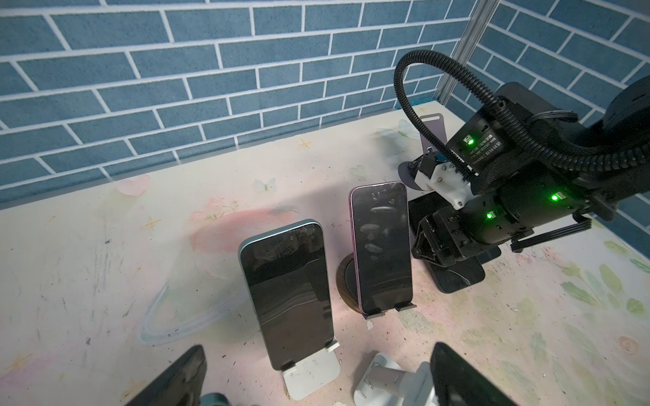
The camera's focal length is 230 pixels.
the dark phone near column 377, row 202 range from camera (cm):
25.9
the dark phone near column 377, row 202 actual length (cm):
14.4
